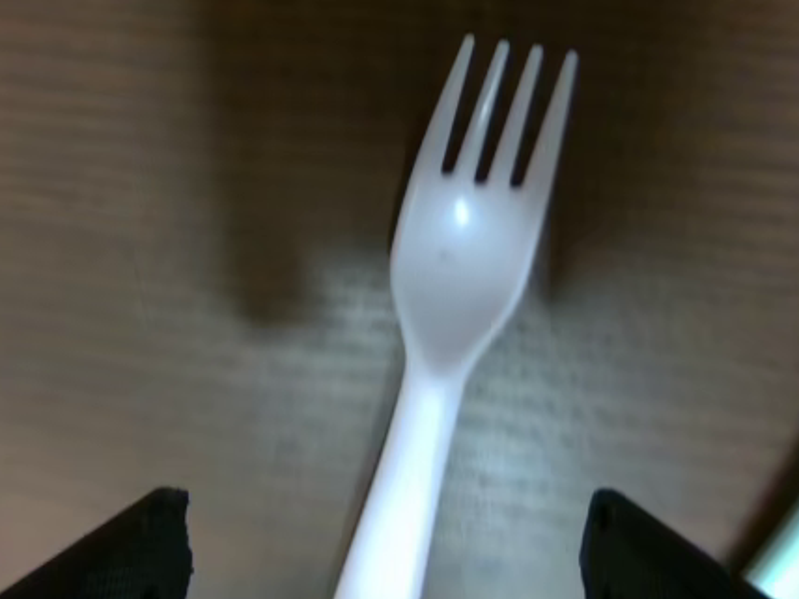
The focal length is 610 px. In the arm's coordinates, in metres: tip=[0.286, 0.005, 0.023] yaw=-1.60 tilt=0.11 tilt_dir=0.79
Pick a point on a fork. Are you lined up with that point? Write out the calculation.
Fork: pixel (469, 224)
Spot straight below the gripper: (386, 402)
Error right in the image ≈ 0.015 m
Error up in the image ≈ 0.039 m
Image right, in the arm's axes = (cos(yaw), sin(yaw)) = (cos(-1.60), sin(-1.60)) = (-0.029, -1.000)
Image up, in the arm's axes = (-sin(yaw), cos(yaw)) = (1.000, -0.029)
Move = error right × image right + error up × image up = 0.015 × (-0.029, -1.000) + 0.039 × (1.000, -0.029) = (0.039, -0.016) m
Target = tip + move = (0.286, 0.005) + (0.039, -0.016) = (0.325, -0.011) m
Length of the move = √(0.039² + (-0.016)²) = 0.042 m
Lined up (within 0.02 m)? 0.042 ≥ 0.02, so no
